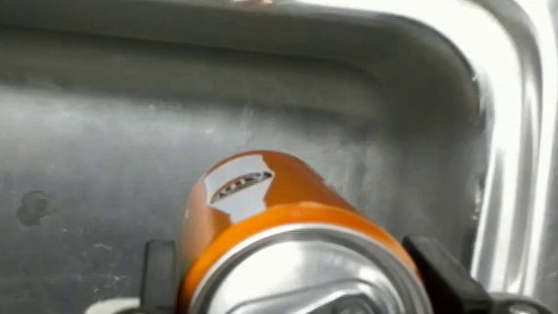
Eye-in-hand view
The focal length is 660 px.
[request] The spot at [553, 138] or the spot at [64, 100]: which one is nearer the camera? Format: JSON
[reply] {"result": "spot at [553, 138]"}
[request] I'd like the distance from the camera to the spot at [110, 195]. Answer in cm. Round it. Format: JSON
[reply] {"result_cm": 42}
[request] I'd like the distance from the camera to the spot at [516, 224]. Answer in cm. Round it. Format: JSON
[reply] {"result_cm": 32}
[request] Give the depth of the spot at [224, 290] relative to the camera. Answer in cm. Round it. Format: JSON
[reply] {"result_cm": 15}
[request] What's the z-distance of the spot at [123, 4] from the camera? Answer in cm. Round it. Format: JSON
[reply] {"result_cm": 31}
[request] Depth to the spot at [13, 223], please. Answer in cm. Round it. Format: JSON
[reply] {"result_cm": 41}
